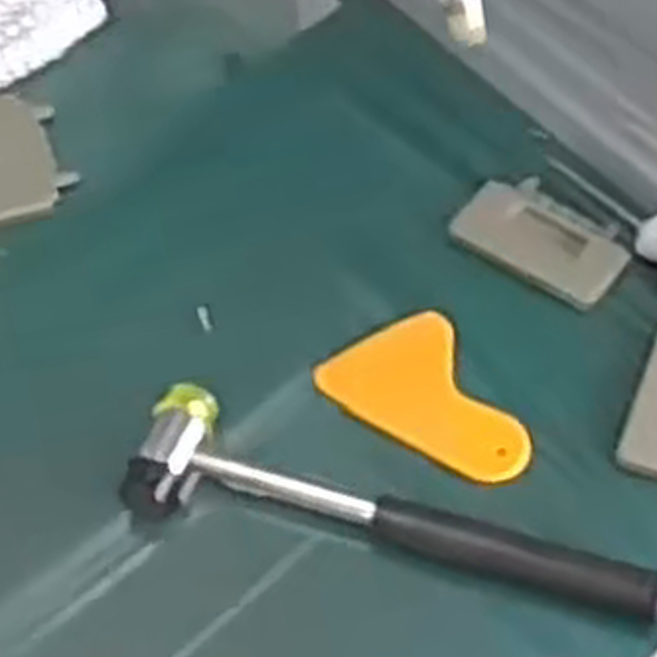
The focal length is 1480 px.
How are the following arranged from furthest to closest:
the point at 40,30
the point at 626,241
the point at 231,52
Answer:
the point at 231,52 → the point at 40,30 → the point at 626,241

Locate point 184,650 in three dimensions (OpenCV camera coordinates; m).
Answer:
(-0.113, 0.253, 1.167)

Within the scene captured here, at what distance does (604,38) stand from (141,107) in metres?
0.484

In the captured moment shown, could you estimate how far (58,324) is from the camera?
1.163 m

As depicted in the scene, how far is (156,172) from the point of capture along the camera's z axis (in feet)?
3.768

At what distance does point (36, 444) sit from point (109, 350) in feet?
0.301

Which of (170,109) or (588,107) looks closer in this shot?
(588,107)

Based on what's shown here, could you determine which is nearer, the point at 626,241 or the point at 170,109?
the point at 626,241

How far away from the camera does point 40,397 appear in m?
1.131

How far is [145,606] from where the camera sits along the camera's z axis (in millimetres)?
1160

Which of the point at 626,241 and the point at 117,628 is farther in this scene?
the point at 117,628

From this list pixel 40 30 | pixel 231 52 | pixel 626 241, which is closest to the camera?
pixel 626 241

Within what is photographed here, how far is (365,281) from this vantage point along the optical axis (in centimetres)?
111.2

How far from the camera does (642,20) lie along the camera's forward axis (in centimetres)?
71.0

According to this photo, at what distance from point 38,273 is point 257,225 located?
6.66 inches

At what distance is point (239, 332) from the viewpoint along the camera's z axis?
3.772ft

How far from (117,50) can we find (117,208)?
0.384ft

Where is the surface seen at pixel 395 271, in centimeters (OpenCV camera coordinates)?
(5.0, -4.2, 109.7)

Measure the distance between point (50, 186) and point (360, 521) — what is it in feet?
0.875

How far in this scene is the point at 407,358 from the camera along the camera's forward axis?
71.5 centimetres

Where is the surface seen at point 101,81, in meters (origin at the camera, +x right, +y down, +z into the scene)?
(-0.167, -0.182, 1.136)

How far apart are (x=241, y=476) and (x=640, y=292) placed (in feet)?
0.787

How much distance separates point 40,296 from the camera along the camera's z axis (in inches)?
45.62
